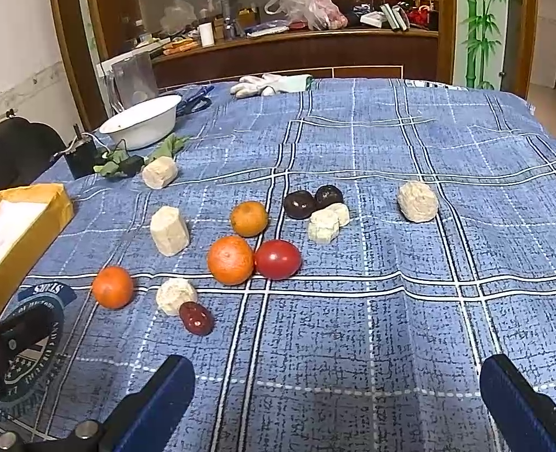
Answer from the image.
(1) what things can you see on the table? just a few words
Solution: small orange fruits, a shiny red fruit, pale rough lumps, dark round items, a bowl, gloves
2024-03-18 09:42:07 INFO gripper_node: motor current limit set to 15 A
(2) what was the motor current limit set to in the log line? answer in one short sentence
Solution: the motor current limit was set to 15 A.
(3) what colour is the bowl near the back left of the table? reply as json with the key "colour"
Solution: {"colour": "white"}
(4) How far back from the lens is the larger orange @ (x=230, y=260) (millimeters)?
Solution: approx. 236 mm
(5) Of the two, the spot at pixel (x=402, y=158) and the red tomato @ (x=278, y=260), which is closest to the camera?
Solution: the red tomato @ (x=278, y=260)
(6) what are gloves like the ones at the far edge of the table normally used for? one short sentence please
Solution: they're normally used to protect your hands while you work.
